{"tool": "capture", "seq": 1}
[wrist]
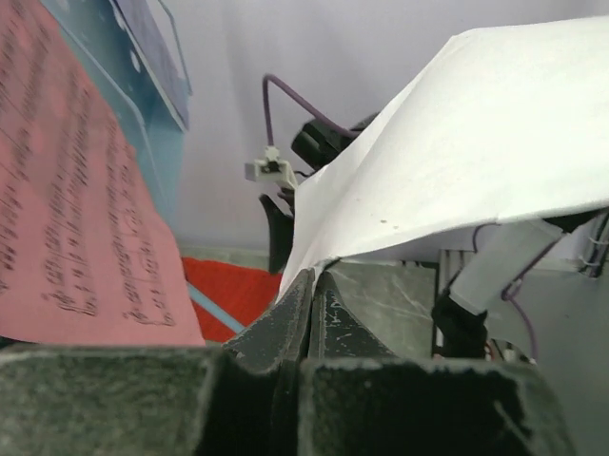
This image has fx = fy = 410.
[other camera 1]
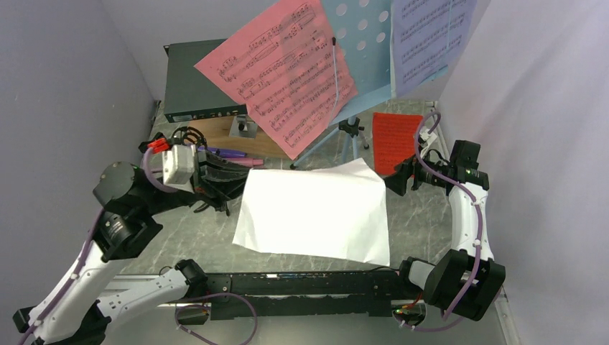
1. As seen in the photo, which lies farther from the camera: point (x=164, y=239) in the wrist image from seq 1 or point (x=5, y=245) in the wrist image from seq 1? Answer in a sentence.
I think point (x=164, y=239) in the wrist image from seq 1.
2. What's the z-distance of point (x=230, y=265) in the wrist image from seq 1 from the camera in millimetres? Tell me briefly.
Depth: 966 mm.
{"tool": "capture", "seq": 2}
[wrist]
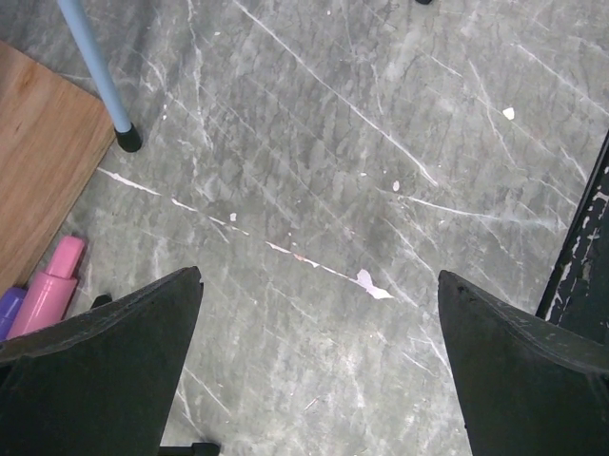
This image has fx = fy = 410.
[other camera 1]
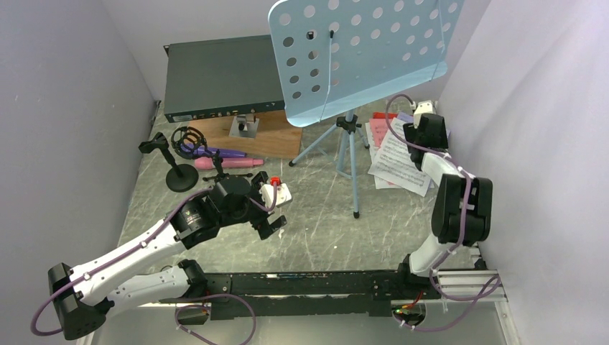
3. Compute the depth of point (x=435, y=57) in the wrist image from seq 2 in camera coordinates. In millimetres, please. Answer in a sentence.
It's roughly 338 mm from the lens.
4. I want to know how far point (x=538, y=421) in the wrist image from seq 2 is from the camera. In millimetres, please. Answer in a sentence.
The camera is 73 mm from point (x=538, y=421) in the wrist image from seq 2.
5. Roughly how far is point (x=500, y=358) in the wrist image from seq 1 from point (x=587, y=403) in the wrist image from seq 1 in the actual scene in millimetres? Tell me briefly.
133 mm
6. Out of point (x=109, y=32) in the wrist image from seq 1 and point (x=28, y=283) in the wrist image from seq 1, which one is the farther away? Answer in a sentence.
That would be point (x=109, y=32) in the wrist image from seq 1.
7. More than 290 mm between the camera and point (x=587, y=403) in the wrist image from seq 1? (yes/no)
yes
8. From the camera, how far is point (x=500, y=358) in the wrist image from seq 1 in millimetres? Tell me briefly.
Estimated at 659 mm.
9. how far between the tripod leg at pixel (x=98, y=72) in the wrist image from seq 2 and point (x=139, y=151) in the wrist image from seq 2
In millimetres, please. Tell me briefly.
Somewhere around 92 mm.
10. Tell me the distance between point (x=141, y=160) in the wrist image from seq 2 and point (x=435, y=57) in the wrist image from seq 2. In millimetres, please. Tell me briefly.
approx 281 mm
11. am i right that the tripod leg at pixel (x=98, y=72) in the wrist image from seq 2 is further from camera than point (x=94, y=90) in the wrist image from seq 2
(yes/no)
no
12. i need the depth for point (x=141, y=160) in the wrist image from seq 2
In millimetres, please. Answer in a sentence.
It's roughly 397 mm from the lens.
